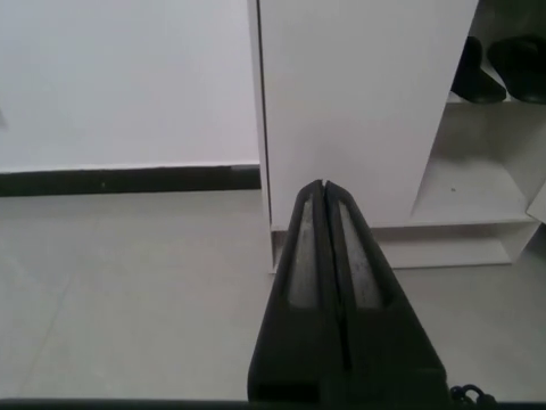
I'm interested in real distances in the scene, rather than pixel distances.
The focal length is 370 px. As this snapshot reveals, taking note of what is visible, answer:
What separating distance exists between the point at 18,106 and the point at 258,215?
56.3 cm

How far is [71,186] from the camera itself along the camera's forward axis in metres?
0.95

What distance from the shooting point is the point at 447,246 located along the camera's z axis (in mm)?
789

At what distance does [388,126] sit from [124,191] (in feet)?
2.28

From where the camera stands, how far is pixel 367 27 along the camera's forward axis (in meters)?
0.43

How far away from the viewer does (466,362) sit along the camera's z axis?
0.66 metres

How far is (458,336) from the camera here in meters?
0.69

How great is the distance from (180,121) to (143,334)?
45.1cm

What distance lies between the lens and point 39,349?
704mm

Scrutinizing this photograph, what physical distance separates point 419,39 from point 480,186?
42.6cm

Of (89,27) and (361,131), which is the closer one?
(361,131)

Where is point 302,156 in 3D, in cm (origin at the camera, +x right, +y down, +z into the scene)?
(4.3, -7.2, 55.7)

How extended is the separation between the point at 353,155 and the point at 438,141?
0.39 m

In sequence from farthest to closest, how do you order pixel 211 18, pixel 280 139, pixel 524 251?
1. pixel 524 251
2. pixel 211 18
3. pixel 280 139

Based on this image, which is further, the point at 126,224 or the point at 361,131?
the point at 126,224

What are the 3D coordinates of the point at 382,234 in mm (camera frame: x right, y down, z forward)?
(241, 64, 809)

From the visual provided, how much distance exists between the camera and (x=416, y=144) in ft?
1.83

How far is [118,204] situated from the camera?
0.95 metres

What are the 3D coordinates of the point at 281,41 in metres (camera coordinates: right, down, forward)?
(0.010, -0.191, 0.439)

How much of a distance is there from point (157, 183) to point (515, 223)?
82.3 cm

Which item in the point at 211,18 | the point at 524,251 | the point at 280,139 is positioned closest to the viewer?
the point at 280,139

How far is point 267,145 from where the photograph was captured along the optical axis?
21.14 inches

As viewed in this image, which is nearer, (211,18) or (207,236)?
(211,18)
